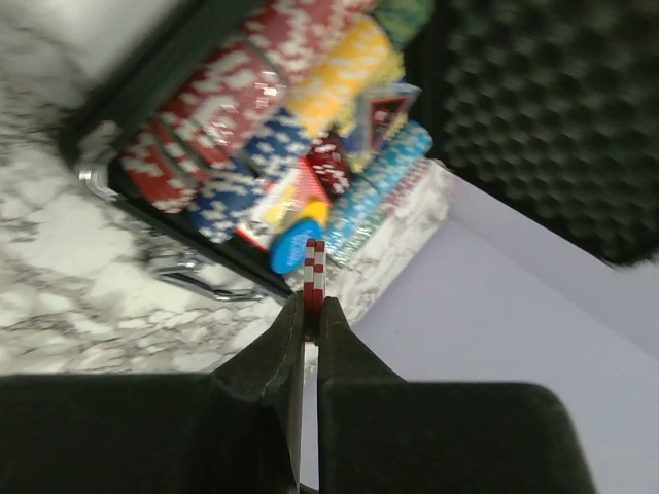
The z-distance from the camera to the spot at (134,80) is 6.1 inches.
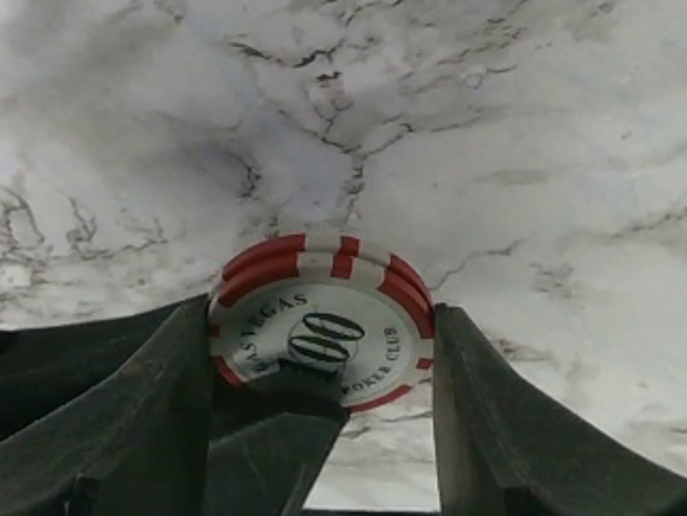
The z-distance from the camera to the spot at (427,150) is 8.6 inches.
